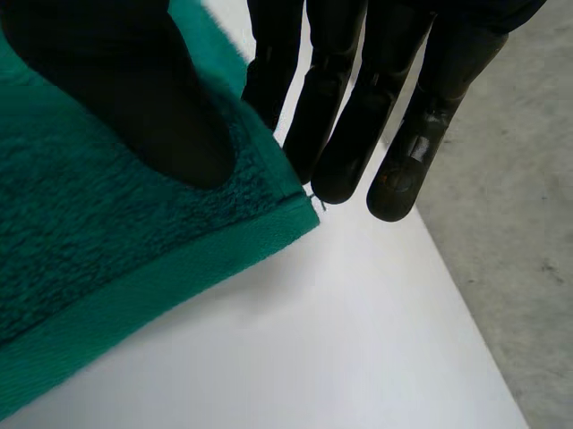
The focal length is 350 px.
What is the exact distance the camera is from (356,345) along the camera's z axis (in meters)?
0.220

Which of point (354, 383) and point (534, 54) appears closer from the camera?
point (354, 383)

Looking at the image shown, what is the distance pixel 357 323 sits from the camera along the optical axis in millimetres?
233

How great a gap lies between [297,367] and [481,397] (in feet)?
0.943

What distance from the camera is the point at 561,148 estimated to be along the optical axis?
415 mm

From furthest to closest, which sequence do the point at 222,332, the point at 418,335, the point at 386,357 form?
1. the point at 418,335
2. the point at 386,357
3. the point at 222,332

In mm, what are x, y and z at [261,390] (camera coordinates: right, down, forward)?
(-9, 76, 150)

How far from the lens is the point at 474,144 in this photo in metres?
0.468

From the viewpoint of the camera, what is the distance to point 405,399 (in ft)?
0.769

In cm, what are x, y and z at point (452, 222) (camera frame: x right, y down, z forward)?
(23.5, 1.6, 48.7)

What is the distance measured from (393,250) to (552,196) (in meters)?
0.236

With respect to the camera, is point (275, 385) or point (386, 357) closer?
point (275, 385)

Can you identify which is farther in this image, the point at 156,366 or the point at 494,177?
the point at 494,177

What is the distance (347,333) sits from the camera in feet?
0.714

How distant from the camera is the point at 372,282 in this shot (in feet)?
0.905

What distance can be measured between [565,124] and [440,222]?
184 mm

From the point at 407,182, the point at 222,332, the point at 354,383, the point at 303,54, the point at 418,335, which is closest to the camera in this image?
the point at 407,182

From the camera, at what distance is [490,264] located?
18.22 inches

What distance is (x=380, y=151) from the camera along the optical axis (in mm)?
494

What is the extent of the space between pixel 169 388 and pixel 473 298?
46.3 centimetres

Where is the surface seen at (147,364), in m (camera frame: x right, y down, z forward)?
(-0.047, 0.053, 0.122)

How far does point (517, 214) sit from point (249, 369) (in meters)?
0.433

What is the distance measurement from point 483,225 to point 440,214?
54 mm
